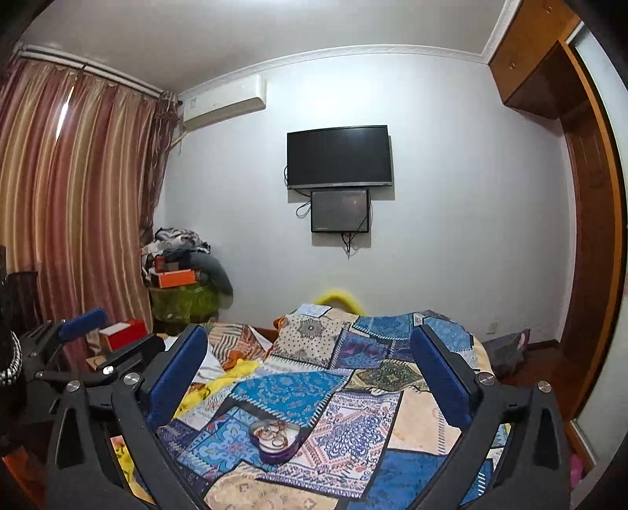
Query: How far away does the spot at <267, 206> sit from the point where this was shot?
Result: ~1.81 m
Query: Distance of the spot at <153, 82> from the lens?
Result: ~1.56 m
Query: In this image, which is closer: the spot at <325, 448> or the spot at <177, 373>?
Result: the spot at <177, 373>
